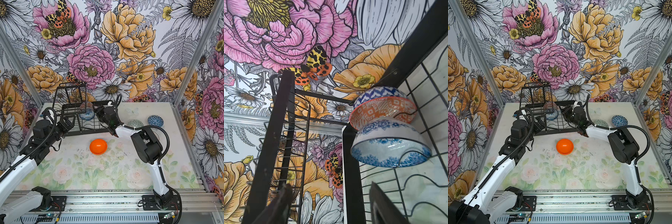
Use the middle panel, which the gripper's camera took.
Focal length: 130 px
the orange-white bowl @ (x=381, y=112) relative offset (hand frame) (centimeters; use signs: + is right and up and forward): (8.0, 0.5, 12.0)
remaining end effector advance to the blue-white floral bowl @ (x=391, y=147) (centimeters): 14.7
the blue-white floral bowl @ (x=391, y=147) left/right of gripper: right
